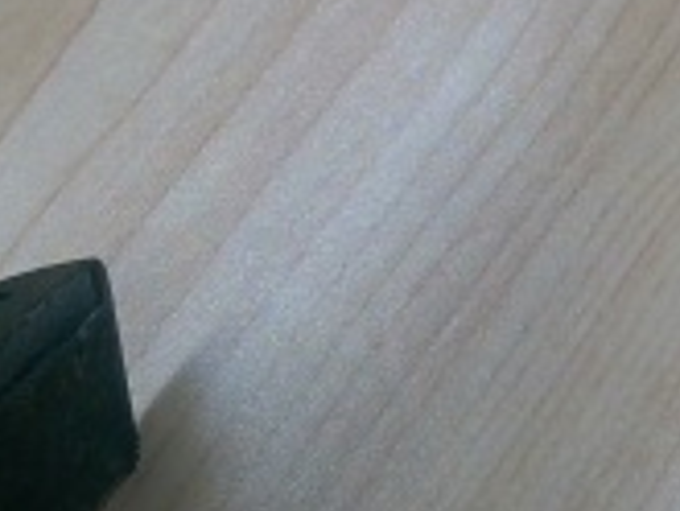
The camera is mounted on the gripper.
please estimate depth for the surface at (30, 2)
Use a full sentence.
From the lens, the surface at (30, 2) is about 13.1 cm away.

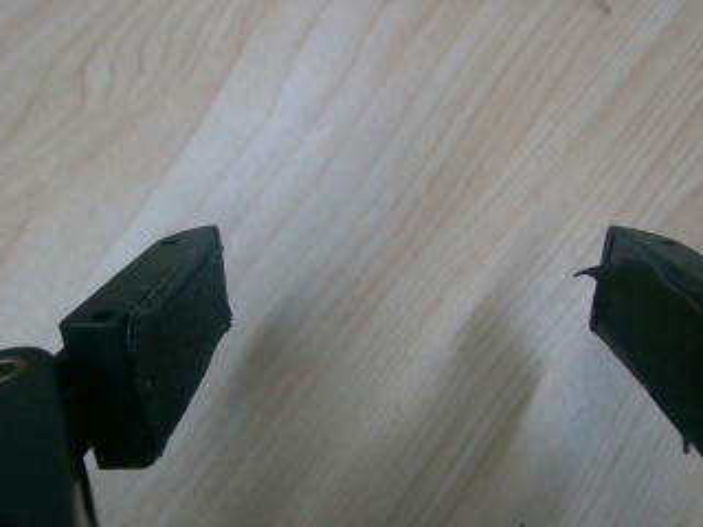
please estimate depth for the surface at (433, 51)
Use a full sentence.
From the lens, the surface at (433, 51) is about 14.5 cm away.

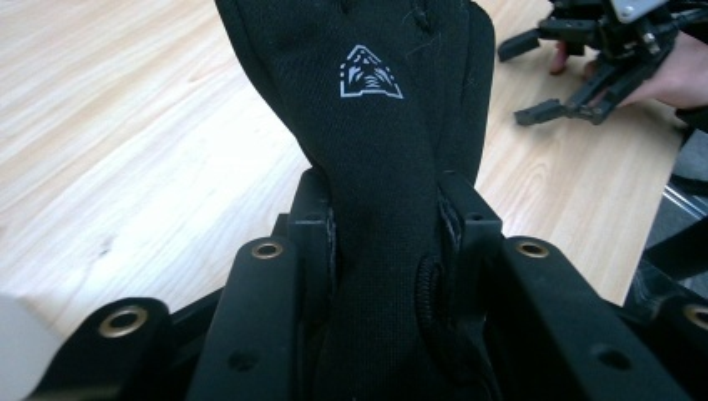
please estimate depth for the surface at (466, 253)
Use a full sentence.
From the lens, the surface at (466, 253) is about 8.3 cm away.

